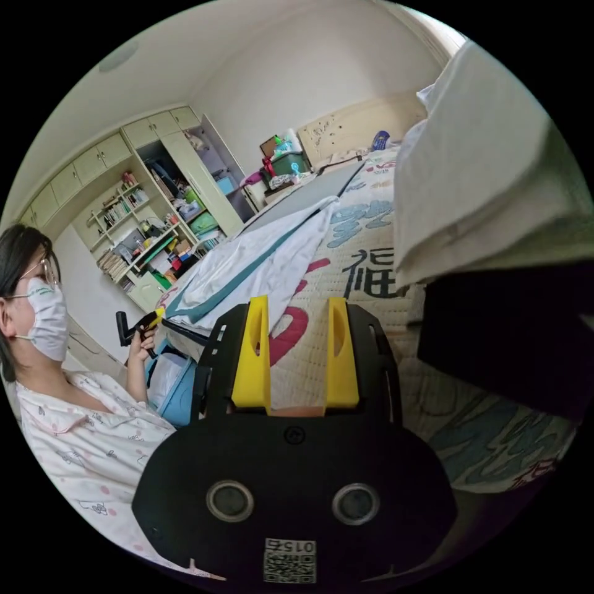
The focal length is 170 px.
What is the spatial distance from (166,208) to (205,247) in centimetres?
106.8

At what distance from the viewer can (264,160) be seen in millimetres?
2348

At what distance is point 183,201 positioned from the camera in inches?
103.59

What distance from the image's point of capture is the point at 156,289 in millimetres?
2409

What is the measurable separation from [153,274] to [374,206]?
136.42 inches

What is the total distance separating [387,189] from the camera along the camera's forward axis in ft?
1.368

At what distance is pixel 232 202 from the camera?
135.95 inches

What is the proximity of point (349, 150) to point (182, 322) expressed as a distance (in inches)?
119.52

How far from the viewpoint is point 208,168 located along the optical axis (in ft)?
9.337

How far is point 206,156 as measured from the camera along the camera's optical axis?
107.49 inches

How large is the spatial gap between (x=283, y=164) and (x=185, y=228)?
1998 millimetres

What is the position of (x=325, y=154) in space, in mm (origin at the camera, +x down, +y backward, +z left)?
(-2373, -2213, -523)

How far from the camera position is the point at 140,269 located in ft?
7.382

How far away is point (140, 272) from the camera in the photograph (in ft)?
7.480

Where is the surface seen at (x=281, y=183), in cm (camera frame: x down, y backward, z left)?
(-180.9, -231.7, 17.6)

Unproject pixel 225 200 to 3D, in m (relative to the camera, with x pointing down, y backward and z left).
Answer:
(-2.128, -3.167, 1.428)
